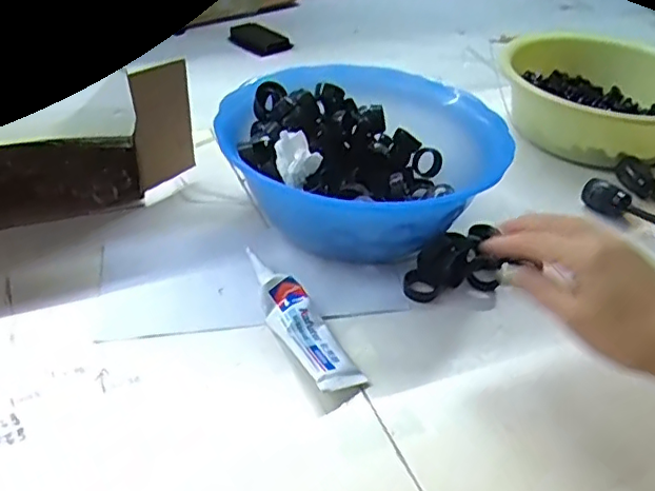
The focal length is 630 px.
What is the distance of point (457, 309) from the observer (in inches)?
19.70

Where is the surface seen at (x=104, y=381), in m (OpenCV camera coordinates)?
(-0.149, 0.091, 0.422)

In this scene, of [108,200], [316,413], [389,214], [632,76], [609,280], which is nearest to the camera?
[609,280]

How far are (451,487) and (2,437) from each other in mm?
272

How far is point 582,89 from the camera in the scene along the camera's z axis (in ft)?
2.526

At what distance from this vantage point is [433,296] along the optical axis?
19.71 inches

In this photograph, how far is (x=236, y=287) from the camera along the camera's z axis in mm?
492

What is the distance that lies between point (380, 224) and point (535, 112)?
31.0cm

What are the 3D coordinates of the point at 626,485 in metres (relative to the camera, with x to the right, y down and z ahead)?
(0.178, 0.143, 0.377)

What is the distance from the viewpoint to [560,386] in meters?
0.426

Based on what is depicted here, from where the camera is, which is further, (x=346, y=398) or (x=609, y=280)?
(x=346, y=398)

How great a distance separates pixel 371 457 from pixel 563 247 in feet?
0.567

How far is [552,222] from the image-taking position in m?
0.384

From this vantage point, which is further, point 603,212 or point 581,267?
point 603,212

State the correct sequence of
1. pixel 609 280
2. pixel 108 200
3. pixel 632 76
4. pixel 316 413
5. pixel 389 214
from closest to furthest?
pixel 609 280
pixel 316 413
pixel 389 214
pixel 108 200
pixel 632 76

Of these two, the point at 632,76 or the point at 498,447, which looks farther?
the point at 632,76

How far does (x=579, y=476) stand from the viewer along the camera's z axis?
0.379m

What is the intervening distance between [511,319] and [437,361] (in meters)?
0.070

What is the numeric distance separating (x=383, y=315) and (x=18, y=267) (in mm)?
296

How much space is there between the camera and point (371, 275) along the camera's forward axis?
1.714ft

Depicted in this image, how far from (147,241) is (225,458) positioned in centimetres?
22.1

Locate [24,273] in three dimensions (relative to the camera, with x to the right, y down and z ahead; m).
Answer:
(-0.242, 0.022, 0.505)

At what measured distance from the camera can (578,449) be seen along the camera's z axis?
39.6 centimetres
